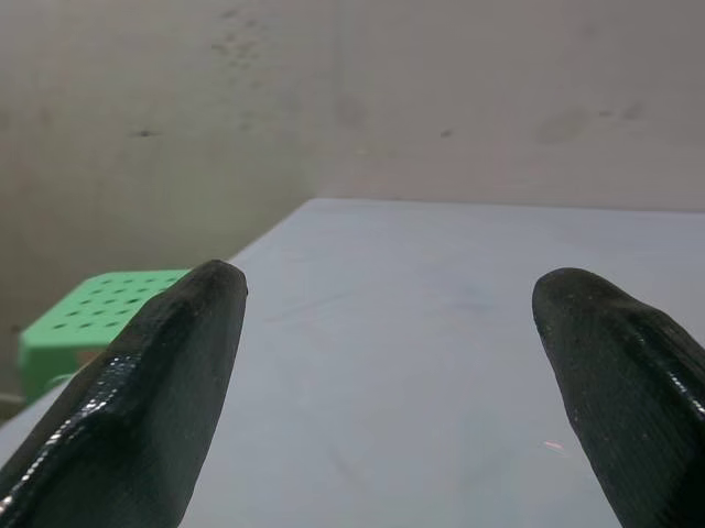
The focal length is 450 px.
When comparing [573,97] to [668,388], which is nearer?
[668,388]

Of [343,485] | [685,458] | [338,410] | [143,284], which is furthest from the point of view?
[143,284]

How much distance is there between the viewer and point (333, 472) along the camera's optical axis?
0.765 feet

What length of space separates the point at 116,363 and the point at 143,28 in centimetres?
93.2

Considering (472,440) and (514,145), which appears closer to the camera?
(472,440)

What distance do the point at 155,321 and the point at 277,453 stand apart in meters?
0.203

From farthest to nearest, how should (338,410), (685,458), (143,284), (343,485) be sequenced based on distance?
(143,284), (338,410), (343,485), (685,458)

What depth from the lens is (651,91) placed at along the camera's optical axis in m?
0.806

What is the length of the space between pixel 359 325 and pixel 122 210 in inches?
30.32

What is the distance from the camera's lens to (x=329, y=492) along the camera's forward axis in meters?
0.222

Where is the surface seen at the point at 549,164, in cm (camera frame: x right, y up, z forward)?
(36.5, 17.0, 82.4)

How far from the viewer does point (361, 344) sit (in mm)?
350

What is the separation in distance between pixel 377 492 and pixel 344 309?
198 mm

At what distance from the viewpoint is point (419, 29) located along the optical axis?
0.792m

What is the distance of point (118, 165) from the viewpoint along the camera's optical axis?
91.2 cm

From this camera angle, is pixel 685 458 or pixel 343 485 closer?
pixel 685 458

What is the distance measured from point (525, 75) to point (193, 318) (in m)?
0.878

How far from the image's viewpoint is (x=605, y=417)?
75mm

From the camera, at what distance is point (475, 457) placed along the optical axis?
242mm

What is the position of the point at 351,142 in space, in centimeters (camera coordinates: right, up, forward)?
(-0.1, 21.2, 83.0)

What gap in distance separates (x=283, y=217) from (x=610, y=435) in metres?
0.841

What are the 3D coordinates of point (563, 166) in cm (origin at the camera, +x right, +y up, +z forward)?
(39.1, 16.6, 82.4)

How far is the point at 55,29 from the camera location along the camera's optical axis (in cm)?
83.8
